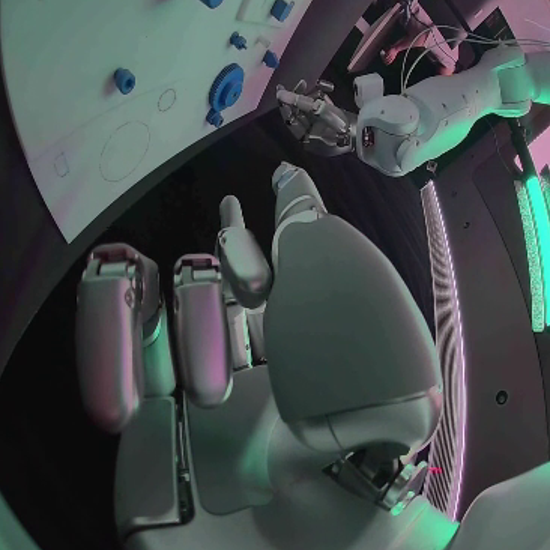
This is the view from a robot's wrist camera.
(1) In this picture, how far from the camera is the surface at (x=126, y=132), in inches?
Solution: Approximately 5.9 in
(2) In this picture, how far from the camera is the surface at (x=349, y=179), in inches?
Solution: Approximately 42.1 in
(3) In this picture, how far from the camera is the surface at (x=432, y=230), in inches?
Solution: Approximately 72.4 in
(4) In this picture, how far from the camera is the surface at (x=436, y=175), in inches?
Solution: Approximately 85.0 in
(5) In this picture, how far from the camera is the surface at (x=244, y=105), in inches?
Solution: Approximately 13.0 in
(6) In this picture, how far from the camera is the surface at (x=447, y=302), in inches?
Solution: Approximately 51.2 in
